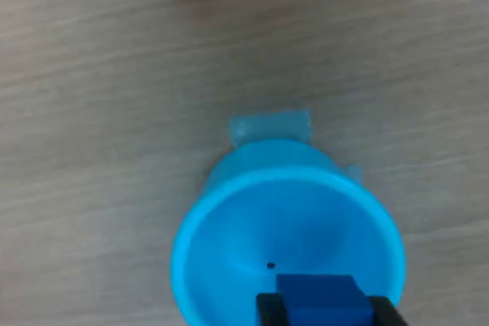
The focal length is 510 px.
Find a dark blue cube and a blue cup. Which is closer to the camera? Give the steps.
Dark blue cube: at (319, 310), depth ≈ 14.6 cm
Blue cup: at (285, 241), depth ≈ 29.8 cm
Depths: 14.6 < 29.8
Closer to the camera: dark blue cube
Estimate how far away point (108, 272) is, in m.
0.311
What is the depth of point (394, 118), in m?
0.277
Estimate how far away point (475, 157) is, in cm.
28.1
